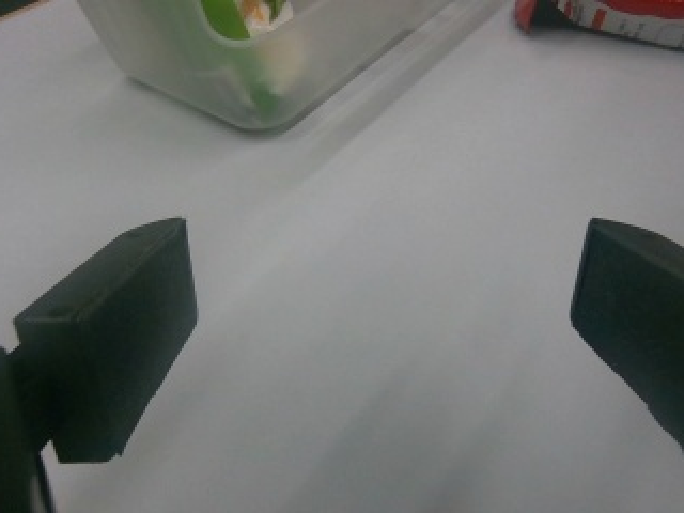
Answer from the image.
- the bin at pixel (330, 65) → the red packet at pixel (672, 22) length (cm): 18
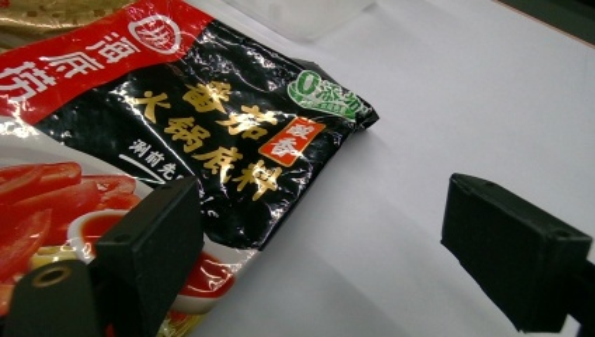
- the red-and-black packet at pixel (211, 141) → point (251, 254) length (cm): 6
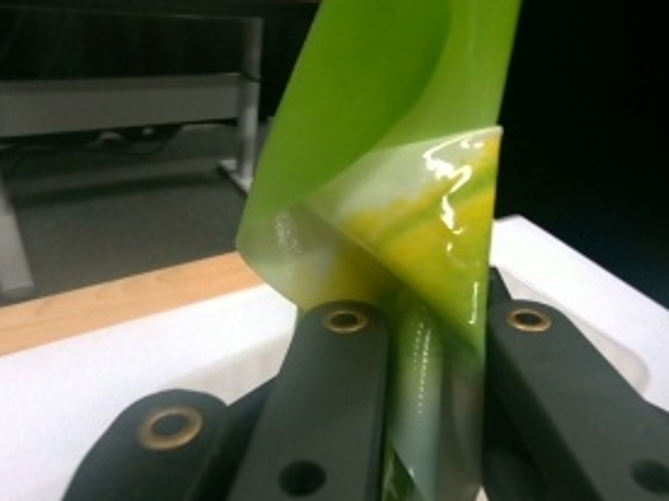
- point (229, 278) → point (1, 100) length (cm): 128
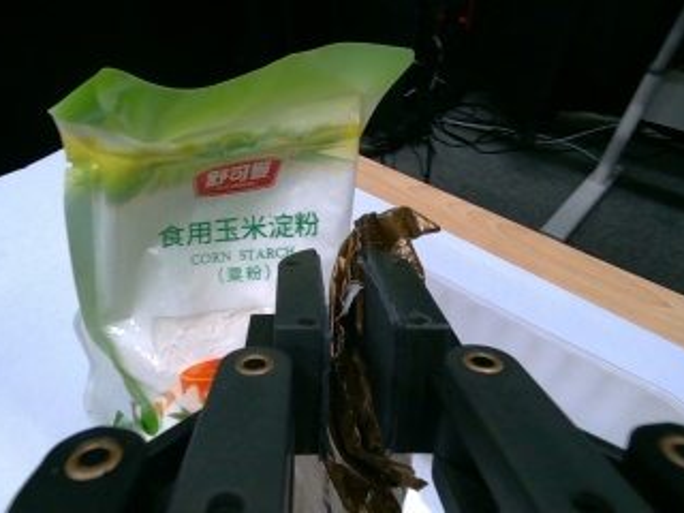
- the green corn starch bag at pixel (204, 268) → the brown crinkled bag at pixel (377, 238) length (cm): 12
